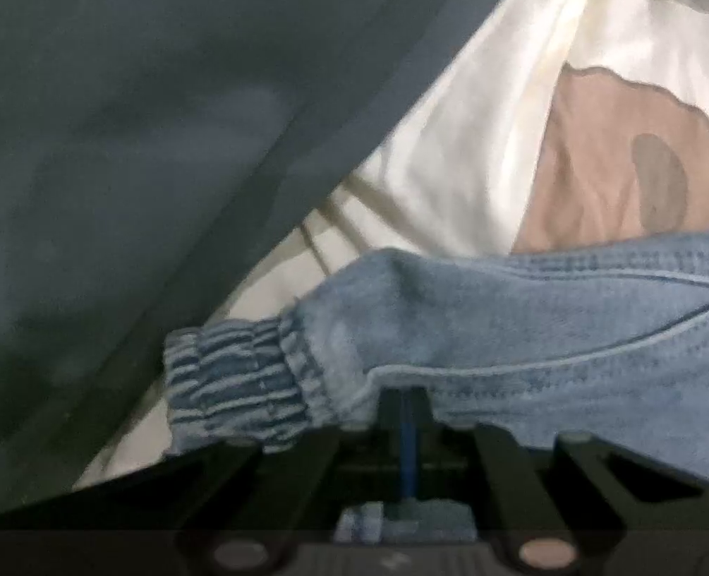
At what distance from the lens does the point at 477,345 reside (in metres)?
0.140

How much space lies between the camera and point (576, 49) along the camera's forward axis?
0.156m

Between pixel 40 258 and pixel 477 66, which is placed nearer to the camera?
pixel 40 258

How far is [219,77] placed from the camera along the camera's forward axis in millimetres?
126

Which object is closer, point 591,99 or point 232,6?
point 232,6

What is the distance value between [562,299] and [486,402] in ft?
0.115

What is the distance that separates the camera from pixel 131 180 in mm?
124

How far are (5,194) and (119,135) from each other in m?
0.032

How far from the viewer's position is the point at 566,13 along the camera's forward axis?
0.161m

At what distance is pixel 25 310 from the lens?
0.116m

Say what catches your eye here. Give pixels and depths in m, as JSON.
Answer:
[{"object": "elastic waistband", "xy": [252, 380], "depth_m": 0.137}, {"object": "grey-blue cloth", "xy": [117, 61], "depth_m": 0.104}]

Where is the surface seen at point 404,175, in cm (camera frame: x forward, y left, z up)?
(15.1, -1.5, 3.3)

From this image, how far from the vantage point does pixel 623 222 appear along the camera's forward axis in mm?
140

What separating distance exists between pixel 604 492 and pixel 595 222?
0.093 metres

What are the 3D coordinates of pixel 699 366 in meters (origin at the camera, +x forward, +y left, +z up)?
(0.131, -0.102, -0.025)

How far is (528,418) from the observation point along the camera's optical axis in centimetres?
13.5
